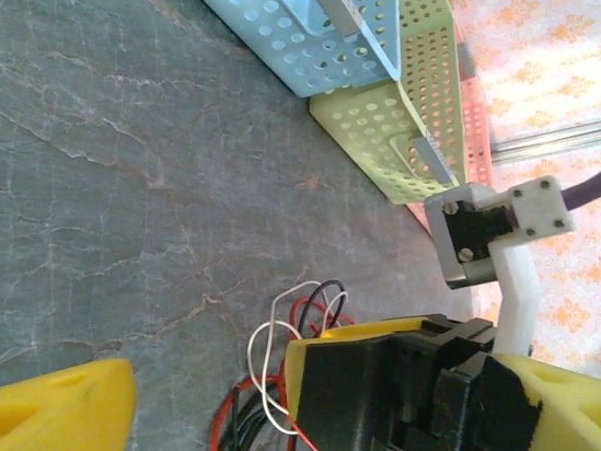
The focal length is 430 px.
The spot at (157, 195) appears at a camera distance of 0.22 metres.
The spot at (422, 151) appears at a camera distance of 0.37 metres.
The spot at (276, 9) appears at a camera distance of 0.26 metres.
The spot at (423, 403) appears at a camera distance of 0.16 metres.
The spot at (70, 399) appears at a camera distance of 0.07 metres.
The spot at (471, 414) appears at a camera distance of 0.14 metres.
